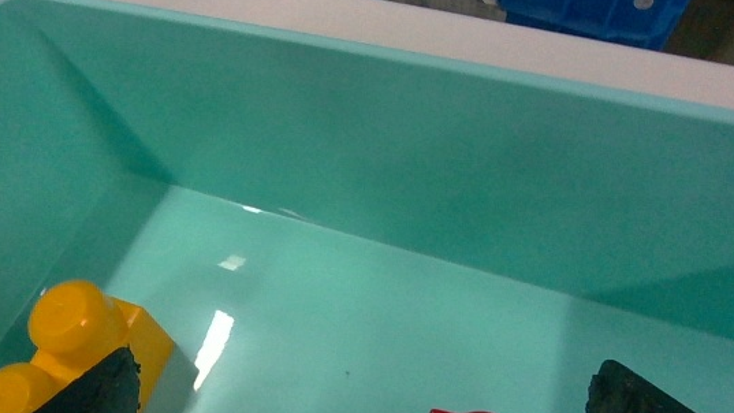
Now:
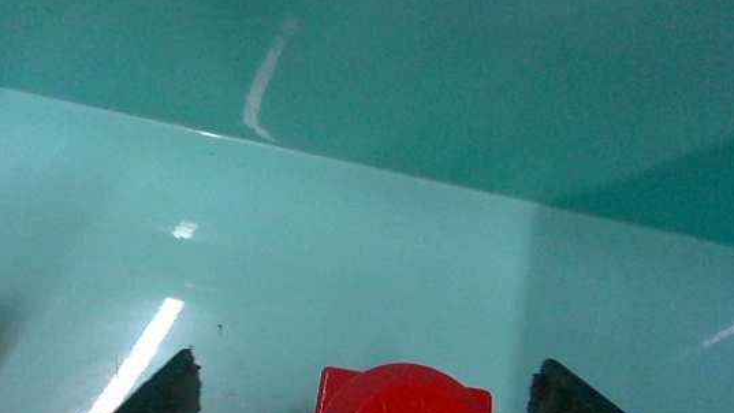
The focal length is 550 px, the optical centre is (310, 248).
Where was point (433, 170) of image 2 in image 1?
[497, 267]
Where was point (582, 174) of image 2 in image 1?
[604, 280]
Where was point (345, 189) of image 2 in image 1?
[432, 277]
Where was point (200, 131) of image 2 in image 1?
[325, 228]
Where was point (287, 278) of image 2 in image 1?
[393, 341]
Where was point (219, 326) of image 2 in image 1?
[347, 373]
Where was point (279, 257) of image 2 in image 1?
[386, 325]
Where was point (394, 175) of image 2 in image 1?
[468, 268]
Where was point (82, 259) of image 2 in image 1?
[249, 320]
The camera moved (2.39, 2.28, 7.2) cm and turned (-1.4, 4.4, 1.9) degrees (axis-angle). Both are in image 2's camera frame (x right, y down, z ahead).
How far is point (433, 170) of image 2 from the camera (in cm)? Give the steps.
Match in image 1: (497, 267)
Lens distortion: small
Without the rotation = (497, 267) rotated by (1.4, -4.4, -1.9) degrees = (451, 248)
Parallax in y = 248 - 170 = 78 px
Pixels from centre = 248 - 248 = 0 px
Depth = (focal length * move down - pixels from centre * move ahead) / parallax = (550 * 2.28 - 0 * 7.2) / 78 = (1254 - 0) / 78 = 1254 / 78 = 16.1 cm
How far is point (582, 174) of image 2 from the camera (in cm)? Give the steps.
Match in image 1: (604, 280)
Lens distortion: small
Without the rotation = (604, 280) rotated by (1.4, -4.4, -1.9) degrees = (552, 257)
Parallax in y = 257 - 174 = 83 px
Pixels from centre = 257 - 248 = 9 px
Depth = (focal length * move down - pixels from centre * move ahead) / parallax = (550 * 2.28 - 9 * 7.2) / 83 = (1254 - 64.8) / 83 = 1189.2 / 83 = 14.3 cm
